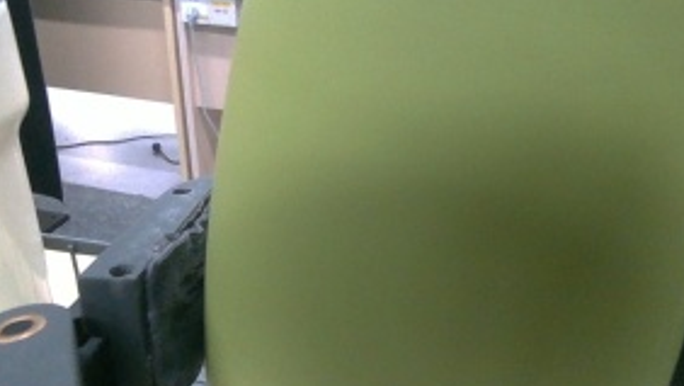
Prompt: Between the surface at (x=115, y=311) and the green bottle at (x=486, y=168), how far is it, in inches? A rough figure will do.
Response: 2 inches.

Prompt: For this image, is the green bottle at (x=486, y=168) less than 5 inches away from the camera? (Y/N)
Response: Y.

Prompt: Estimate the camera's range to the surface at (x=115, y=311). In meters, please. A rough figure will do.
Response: 0.07 meters.

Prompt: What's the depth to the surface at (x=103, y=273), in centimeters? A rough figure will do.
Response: 7 centimeters.

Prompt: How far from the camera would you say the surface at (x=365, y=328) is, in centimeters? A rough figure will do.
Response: 6 centimeters.

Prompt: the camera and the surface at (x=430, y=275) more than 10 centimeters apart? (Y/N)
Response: N.

